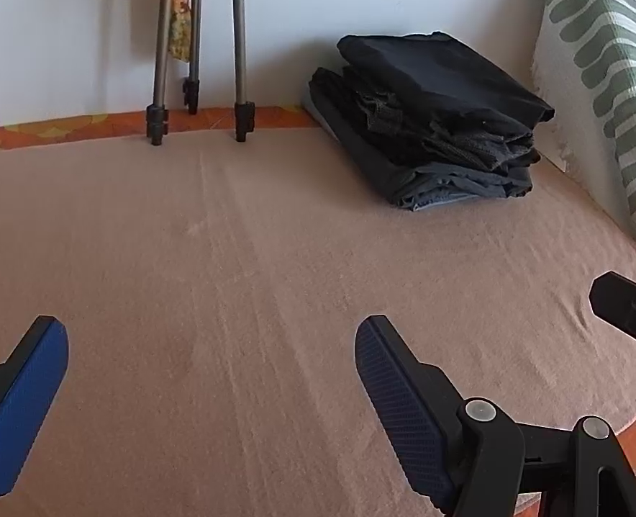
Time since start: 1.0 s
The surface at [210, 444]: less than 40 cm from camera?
Yes.

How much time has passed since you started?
1.0 s

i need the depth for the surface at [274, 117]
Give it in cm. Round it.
60

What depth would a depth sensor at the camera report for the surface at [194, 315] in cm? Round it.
33

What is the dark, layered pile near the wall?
A stack of folded fabric, probably clothes

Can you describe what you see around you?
A plain pinkish-beige cloth covers most of the floor, with a stack of dark folded fabric near its far edge. Behind it are a pale wall and some thin metal legs, and a green and white patterned fabric hangs at the right. My gripper's fingers, with blue pads, reach in from the lower part of the view.

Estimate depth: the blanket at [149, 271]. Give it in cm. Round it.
35

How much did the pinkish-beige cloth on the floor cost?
I can't tell its price from a photo.

